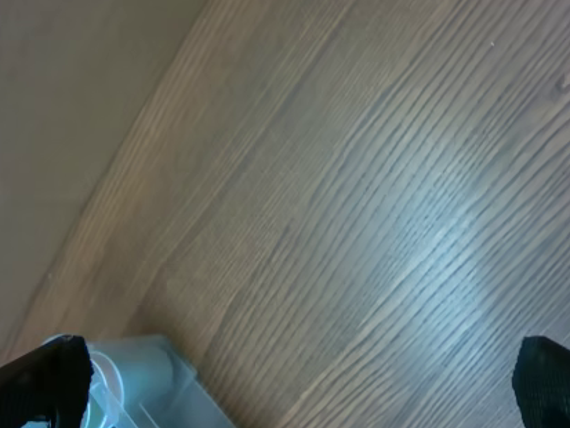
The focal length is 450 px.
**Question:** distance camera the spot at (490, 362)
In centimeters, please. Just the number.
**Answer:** 37

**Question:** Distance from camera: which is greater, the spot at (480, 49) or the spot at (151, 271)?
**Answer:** spot at (151, 271)

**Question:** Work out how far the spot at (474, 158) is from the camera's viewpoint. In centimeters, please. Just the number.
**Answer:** 38

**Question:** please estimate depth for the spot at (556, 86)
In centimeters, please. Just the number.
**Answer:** 35

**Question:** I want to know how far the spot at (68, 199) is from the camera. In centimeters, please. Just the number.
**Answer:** 57

